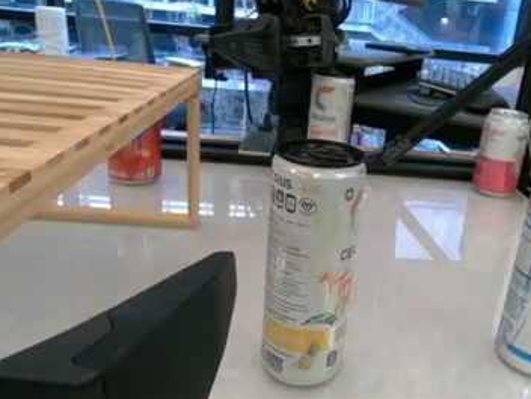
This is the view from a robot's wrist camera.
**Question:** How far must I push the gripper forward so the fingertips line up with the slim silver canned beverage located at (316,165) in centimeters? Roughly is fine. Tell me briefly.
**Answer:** Something like 17 cm.

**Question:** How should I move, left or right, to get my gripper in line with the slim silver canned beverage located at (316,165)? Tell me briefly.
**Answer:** Left, judging by the image.

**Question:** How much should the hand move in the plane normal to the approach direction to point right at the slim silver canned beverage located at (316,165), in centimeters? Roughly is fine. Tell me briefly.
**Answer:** Move 2 cm to the left and 3 cm down.

